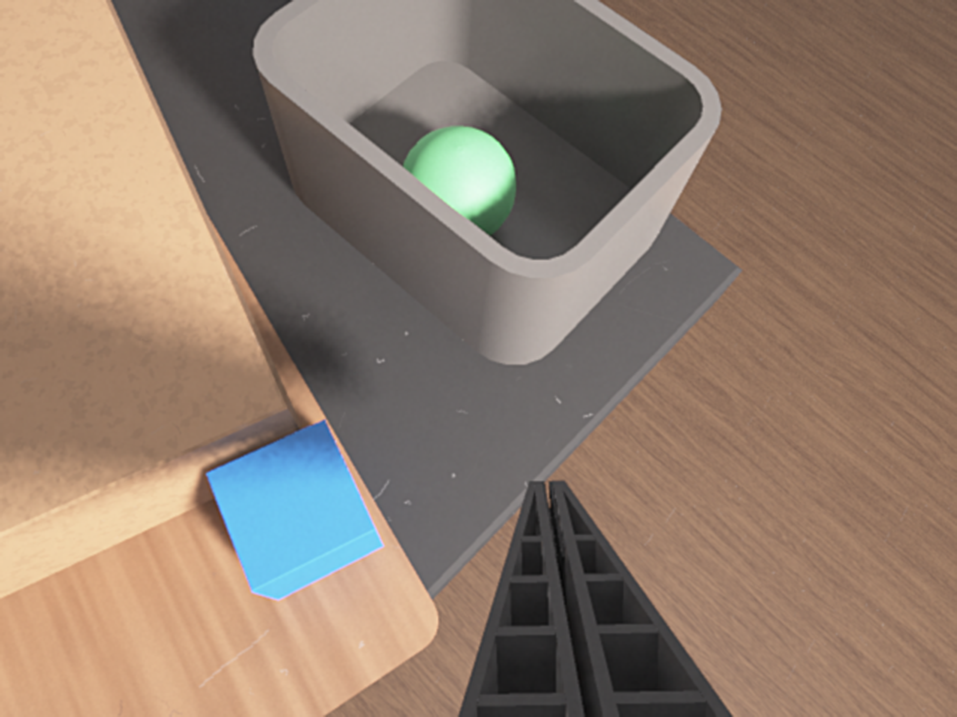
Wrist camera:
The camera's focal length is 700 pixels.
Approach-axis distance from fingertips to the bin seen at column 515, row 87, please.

approx. 0.150 m

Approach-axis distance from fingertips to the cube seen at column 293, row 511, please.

approx. 0.020 m

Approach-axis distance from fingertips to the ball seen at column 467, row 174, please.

approx. 0.084 m

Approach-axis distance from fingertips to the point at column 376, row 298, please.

approx. 0.099 m

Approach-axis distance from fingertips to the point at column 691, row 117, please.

approx. 0.089 m

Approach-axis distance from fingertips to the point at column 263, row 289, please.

approx. 0.098 m

